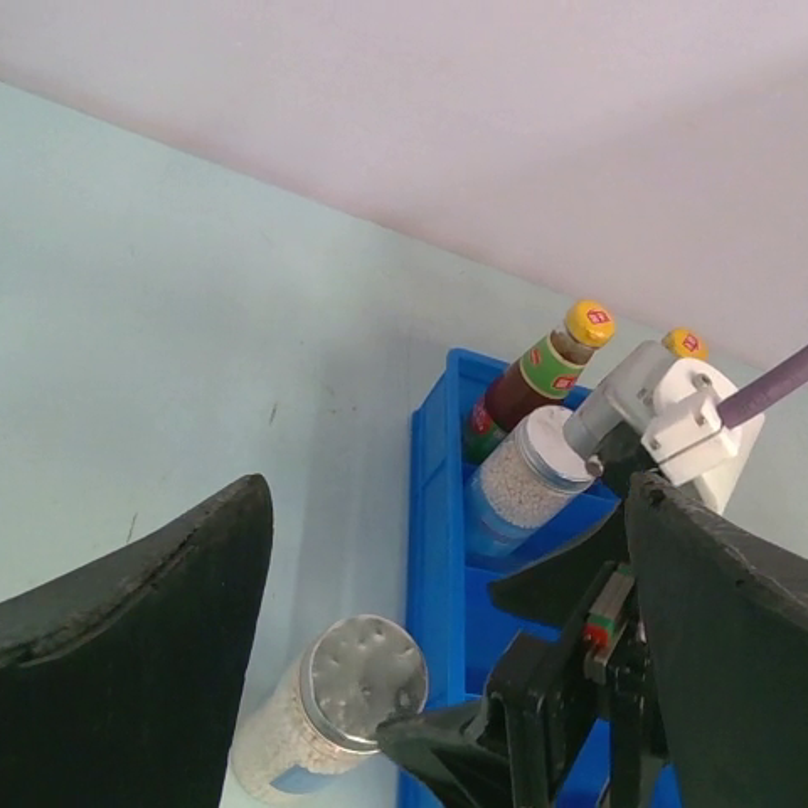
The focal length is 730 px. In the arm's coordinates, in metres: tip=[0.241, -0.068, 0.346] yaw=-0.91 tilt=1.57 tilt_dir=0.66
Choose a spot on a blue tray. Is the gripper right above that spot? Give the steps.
Blue tray: at (460, 630)
Where the gripper would land: (179, 802)
Offset right in the image: about 0.127 m
Offset up in the image: about 0.088 m
Image right, in the arm's axes = (cos(yaw), sin(yaw)) = (cos(-0.91), sin(-0.91)) = (0.614, -0.790)
Image up, in the arm's axes = (-sin(yaw), cos(yaw)) = (0.790, 0.614)
Move = offset right * image right + offset up * image up = 0.127 * (0.614, -0.790) + 0.088 * (0.790, 0.614) = (0.147, -0.046) m
Goal = tip + move = (0.241, -0.068) + (0.147, -0.046) = (0.388, -0.114) m
Length of the move = sqrt(0.147^2 + (-0.046)^2) = 0.154 m
Lined up (within 0.02 m)? 0.154 >= 0.02, so no
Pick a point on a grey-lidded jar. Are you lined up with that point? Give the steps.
Grey-lidded jar: at (356, 680)
Where the gripper would land: (179, 802)
Offset right in the image: about 0.044 m
Offset up in the image: about 0.026 m
Image right, in the arm's axes = (cos(yaw), sin(yaw)) = (cos(-0.91), sin(-0.91)) = (0.614, -0.790)
Image up, in the arm's axes = (-sin(yaw), cos(yaw)) = (0.790, 0.614)
Move = offset right * image right + offset up * image up = 0.044 * (0.614, -0.790) + 0.026 * (0.790, 0.614) = (0.048, -0.019) m
Goal = tip + move = (0.241, -0.068) + (0.048, -0.019) = (0.289, -0.087) m
Length of the move = sqrt(0.048^2 + (-0.019)^2) = 0.052 m
Lined up (within 0.02 m)? 0.052 >= 0.02, so no
